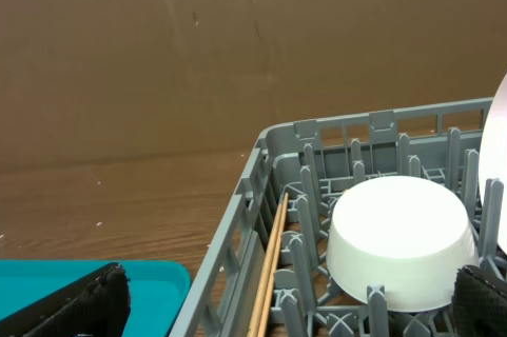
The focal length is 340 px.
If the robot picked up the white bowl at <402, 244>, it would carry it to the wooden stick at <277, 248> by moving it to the left in the frame.
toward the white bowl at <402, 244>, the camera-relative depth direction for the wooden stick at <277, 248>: closer
